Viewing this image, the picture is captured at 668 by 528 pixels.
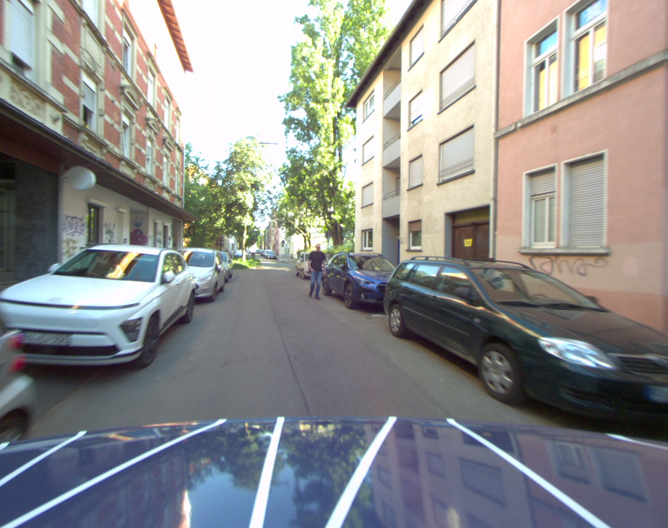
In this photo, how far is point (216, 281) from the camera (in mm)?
9598

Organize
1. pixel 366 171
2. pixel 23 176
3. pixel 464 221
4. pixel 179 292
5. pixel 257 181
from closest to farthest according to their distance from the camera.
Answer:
pixel 179 292
pixel 23 176
pixel 464 221
pixel 366 171
pixel 257 181

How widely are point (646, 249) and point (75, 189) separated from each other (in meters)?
11.4

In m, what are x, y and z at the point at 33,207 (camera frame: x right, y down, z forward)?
(-6.87, -1.29, 6.49)

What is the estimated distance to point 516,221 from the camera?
948 cm

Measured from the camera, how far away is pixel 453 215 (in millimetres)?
12474

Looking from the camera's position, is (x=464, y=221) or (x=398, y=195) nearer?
(x=464, y=221)

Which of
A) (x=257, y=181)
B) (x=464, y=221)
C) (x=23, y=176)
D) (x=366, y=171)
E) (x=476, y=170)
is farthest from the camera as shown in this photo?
(x=257, y=181)

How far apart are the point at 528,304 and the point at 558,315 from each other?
3.02 feet

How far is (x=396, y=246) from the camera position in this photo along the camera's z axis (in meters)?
18.9

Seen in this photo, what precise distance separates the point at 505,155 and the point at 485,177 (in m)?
1.08

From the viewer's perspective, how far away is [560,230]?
326 inches

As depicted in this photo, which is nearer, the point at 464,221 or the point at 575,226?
the point at 575,226

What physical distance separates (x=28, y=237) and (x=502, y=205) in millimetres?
12088

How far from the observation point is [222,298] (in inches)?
430

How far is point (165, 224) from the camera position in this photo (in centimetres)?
1682

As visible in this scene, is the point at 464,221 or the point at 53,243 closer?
the point at 53,243

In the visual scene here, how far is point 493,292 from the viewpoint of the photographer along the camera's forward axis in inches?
215

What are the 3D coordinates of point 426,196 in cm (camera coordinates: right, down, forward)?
(359, -278, 1422)

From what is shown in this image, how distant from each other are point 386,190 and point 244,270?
12191mm

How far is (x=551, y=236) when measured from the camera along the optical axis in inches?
347

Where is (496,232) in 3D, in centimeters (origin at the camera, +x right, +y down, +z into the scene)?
(454, -93, 1044)

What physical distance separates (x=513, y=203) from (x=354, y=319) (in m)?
5.22
